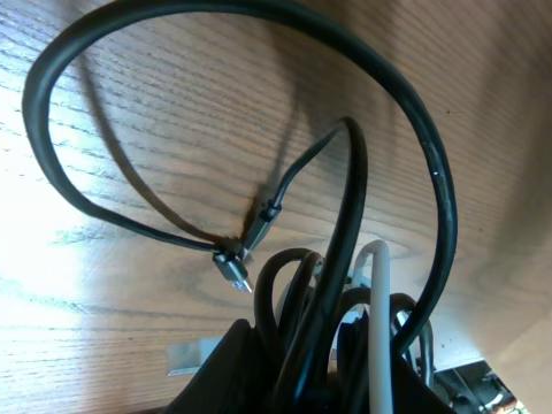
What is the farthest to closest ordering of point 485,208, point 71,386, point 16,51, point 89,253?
point 485,208 > point 71,386 > point 89,253 > point 16,51

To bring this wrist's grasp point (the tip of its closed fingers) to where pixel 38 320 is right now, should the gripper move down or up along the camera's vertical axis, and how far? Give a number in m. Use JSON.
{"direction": "down", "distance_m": 0.024}

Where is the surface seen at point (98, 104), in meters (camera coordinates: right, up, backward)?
(-0.064, 0.037, -0.139)

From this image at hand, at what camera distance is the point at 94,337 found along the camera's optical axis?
0.224 m

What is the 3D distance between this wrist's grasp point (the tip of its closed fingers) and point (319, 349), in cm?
2.0

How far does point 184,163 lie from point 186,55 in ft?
0.157

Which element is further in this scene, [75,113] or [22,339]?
[22,339]

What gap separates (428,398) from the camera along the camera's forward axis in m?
0.058

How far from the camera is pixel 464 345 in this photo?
1.960 ft

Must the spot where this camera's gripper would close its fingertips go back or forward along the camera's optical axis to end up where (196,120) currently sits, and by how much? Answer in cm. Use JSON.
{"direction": "forward", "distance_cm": 6.2}

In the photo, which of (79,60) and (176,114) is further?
(176,114)

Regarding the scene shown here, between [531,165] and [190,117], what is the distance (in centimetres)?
27.9

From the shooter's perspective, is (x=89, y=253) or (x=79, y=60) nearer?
(x=79, y=60)

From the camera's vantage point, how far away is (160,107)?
0.148m

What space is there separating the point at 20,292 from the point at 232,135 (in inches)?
4.88

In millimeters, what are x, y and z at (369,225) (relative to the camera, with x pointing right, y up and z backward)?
(66, -13, -257)

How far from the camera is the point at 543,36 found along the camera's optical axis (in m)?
0.198

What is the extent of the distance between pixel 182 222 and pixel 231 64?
0.082 metres

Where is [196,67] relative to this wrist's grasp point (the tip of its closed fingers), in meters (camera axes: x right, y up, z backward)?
(-0.036, 0.086, -0.048)

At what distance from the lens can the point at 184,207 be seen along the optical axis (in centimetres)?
18.5

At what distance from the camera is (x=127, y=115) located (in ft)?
0.479

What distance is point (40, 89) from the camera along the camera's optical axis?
12.6 cm

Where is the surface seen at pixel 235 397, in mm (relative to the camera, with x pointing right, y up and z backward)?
(-7, -32, -64)

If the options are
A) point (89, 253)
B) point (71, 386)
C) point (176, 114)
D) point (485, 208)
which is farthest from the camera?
point (485, 208)

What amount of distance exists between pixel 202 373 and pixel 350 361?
3.1 cm

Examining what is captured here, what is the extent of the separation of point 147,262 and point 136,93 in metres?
0.093

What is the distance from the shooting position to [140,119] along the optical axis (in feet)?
0.487
